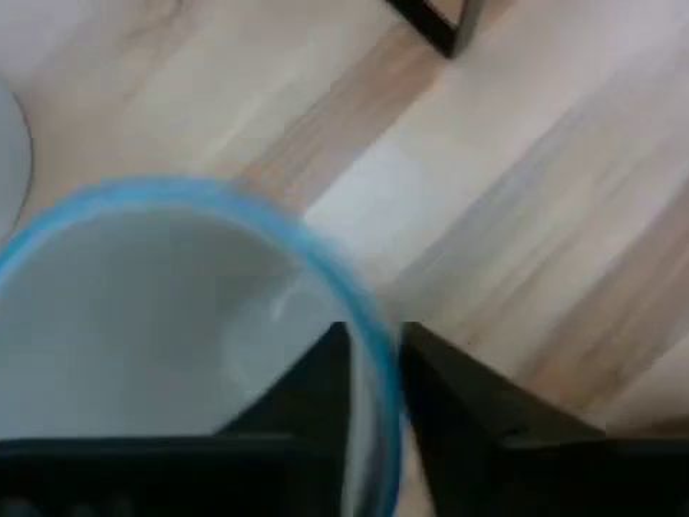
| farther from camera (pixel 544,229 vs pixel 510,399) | pixel 544,229 |
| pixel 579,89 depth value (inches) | 7.3 |
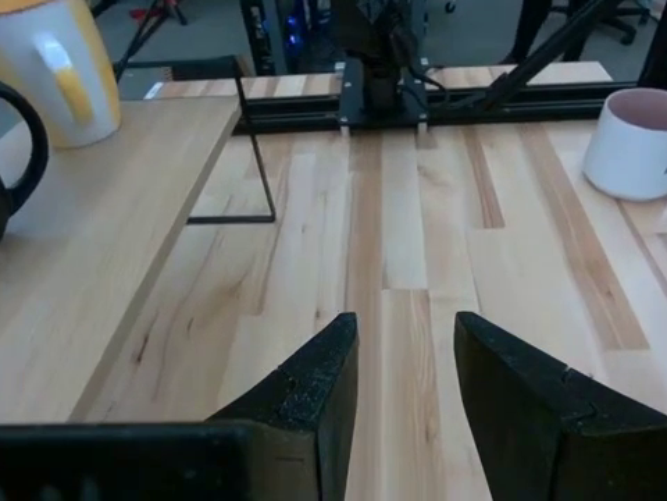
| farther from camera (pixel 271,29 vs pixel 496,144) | pixel 271,29 |
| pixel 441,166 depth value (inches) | 22.0 |
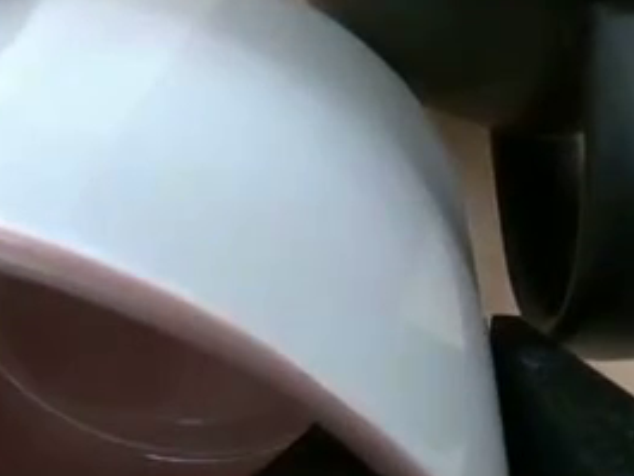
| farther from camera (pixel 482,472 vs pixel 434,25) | pixel 434,25 |
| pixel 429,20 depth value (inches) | 4.0 |
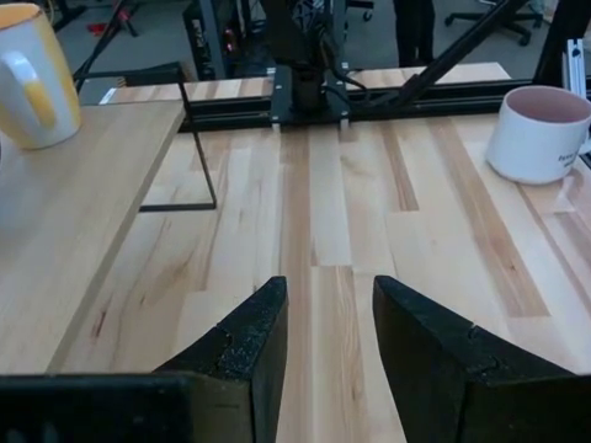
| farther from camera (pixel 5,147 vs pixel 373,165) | pixel 373,165 |
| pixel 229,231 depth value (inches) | 19.0 |
